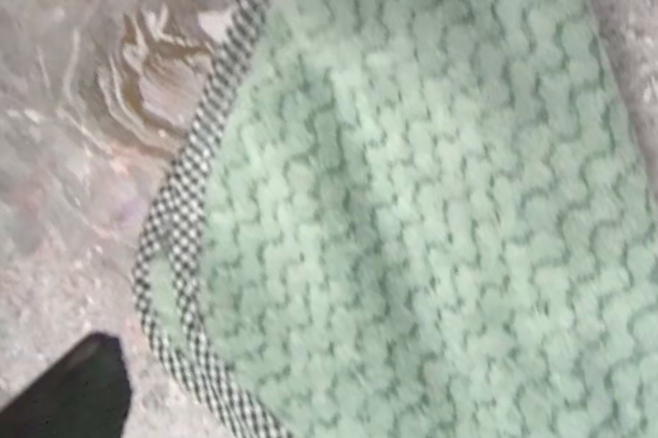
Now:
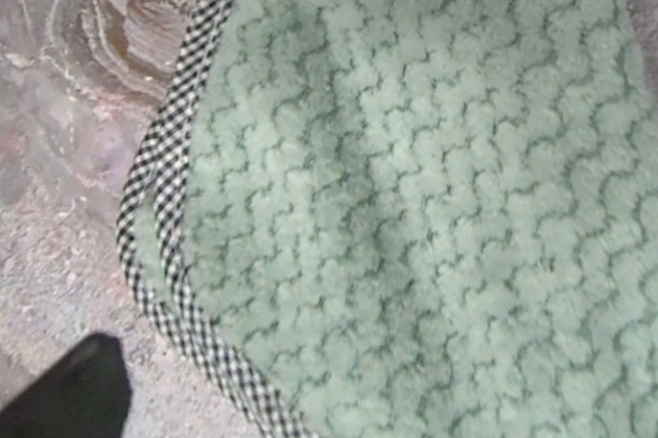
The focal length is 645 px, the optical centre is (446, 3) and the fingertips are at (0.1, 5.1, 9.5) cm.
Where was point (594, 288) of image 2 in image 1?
[586, 329]
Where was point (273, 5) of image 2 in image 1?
[285, 67]
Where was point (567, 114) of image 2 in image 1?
[558, 168]
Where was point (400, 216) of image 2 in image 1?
[404, 264]
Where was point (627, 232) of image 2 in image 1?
[616, 276]
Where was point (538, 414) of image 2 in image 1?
out of view
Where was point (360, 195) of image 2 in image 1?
[366, 245]
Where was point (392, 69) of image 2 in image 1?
[396, 126]
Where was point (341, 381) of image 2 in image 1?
[351, 423]
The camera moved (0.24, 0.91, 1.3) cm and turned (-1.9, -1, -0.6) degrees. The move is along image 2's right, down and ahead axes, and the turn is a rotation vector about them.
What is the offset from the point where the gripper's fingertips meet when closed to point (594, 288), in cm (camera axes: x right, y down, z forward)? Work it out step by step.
In image 1: (586, 329)
Lens distortion: small, but non-square pixels can throw off triangulation
Depth: about 14.7 cm
Right of the camera: about 3.4 cm
Down from the camera: about 6.1 cm
Offset = (right, down, depth) - fingertips = (3.4, 6.1, 14.7) - (0.1, 5.1, 9.5) = (3.3, 1.0, 5.2) cm
Between the fingers? no
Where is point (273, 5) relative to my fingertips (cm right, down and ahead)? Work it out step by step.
In image 1: (285, 67)
Lens distortion: small, but non-square pixels can throw off triangulation
Depth: about 16.1 cm
Right of the camera = (x - centre x) * depth / focal length = (273 - 446) * 16.1 / 645 = -4.3 cm
Down from the camera = (y - centre y) * depth / focal length = (5 - 3) * 16.1 / 645 = 0.0 cm
Offset = (right, down, depth) - fingertips = (-4.3, 0.0, 16.1) - (0.1, 5.1, 9.5) = (-4.4, -5.1, 6.6) cm
Between the fingers? no
